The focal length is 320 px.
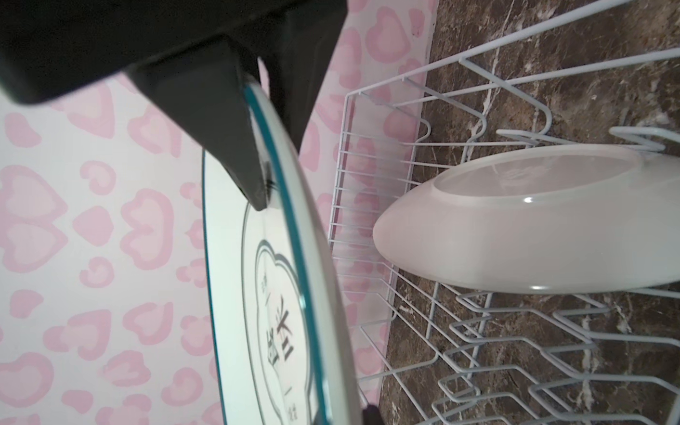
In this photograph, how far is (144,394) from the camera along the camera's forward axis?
460mm

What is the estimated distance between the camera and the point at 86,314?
0.431m

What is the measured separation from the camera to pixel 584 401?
240 mm

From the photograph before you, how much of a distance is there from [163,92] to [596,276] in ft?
0.485

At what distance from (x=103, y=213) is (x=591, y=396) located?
54.9 cm

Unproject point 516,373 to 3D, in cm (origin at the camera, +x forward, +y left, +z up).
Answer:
(29.9, -17.2, -14.7)

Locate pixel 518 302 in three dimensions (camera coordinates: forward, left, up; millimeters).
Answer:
(305, -175, -83)

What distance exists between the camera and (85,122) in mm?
412

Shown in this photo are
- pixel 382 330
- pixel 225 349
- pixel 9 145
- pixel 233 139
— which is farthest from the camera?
pixel 382 330

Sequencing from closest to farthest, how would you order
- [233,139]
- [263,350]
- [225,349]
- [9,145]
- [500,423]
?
[233,139]
[263,350]
[225,349]
[500,423]
[9,145]

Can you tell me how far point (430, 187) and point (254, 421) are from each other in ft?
0.557

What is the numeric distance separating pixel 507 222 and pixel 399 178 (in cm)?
39.2

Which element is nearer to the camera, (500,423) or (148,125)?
(500,423)

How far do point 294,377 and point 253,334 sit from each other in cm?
5.6

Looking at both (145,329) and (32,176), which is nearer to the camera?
(32,176)

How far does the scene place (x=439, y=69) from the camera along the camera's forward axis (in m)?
0.468

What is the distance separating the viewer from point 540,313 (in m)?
0.283

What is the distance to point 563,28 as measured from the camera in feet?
0.977

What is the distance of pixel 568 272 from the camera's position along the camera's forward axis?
122 mm

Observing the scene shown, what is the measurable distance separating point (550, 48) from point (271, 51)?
1.062 ft

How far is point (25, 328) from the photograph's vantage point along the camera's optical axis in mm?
413

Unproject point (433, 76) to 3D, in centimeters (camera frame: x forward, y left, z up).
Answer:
(48.0, -13.7, 18.3)
